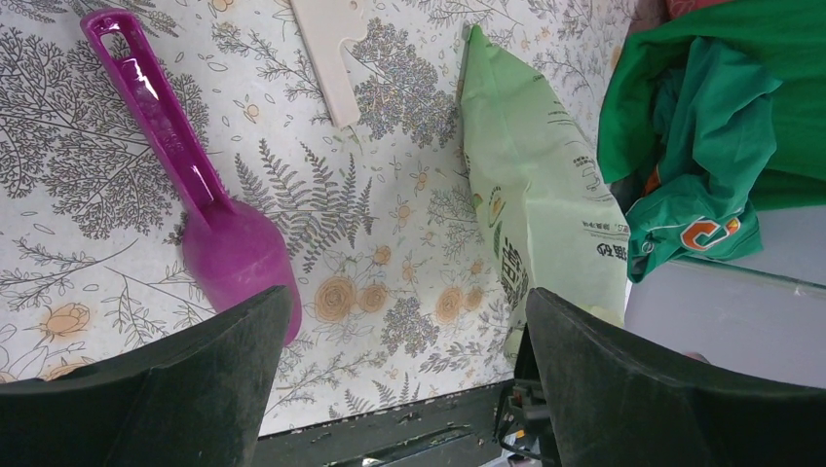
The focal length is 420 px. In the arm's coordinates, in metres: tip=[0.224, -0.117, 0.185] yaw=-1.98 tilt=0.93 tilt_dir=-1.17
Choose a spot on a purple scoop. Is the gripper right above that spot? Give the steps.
Purple scoop: pixel (236, 257)
Spot straight below the gripper: (249, 225)
Error right in the image ≈ -0.012 m
Error up in the image ≈ -0.016 m
Image right, in the arm's axes = (cos(yaw), sin(yaw)) = (cos(-1.98), sin(-1.98)) = (-0.398, -0.917)
Image up, in the arm's axes = (-sin(yaw), cos(yaw)) = (0.917, -0.398)
Move = error right × image right + error up × image up = -0.012 × (-0.398, -0.917) + (-0.016) × (0.917, -0.398) = (-0.010, 0.017) m
Goal = tip + move = (0.224, -0.117) + (-0.010, 0.017) = (0.214, -0.100) m
Distance to move = √((-0.010)² + 0.017²) = 0.01972 m
Lined up (within 0.02 m)? 0.01972 < 0.02, so yes
